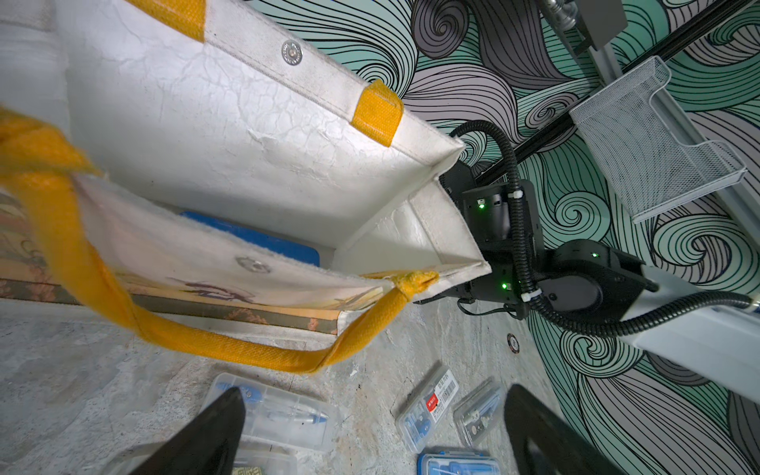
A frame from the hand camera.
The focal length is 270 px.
From the end effector fingertips to the canvas bag seen at [233, 134] it is 19.0 cm.
